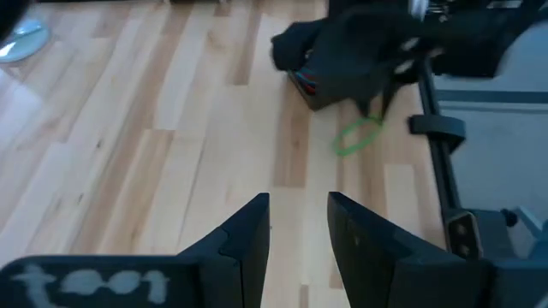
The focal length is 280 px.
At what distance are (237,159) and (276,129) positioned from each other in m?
0.06

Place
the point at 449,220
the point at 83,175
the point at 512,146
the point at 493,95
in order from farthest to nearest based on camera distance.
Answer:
the point at 493,95 → the point at 512,146 → the point at 83,175 → the point at 449,220

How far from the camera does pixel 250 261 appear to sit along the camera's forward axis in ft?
0.21

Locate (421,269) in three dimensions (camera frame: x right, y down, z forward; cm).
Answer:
(2.7, 2.1, 5.2)

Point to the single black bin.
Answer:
[310,84]

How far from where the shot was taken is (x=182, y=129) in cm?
37.1

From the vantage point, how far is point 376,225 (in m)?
0.08

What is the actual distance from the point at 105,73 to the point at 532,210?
55.69 inches

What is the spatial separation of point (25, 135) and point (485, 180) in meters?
1.41

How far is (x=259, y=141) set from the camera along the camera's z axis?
1.151ft

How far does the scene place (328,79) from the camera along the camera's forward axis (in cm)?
19.4

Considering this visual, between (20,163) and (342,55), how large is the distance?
1.429 ft

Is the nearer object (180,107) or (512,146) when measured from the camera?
(180,107)

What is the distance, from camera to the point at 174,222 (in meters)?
0.31

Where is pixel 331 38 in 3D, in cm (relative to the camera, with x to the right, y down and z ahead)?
(3.9, -8.3, 19.4)

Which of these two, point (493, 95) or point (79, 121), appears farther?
point (493, 95)

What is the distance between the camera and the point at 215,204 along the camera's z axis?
1.034 ft

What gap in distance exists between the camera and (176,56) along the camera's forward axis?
0.44m
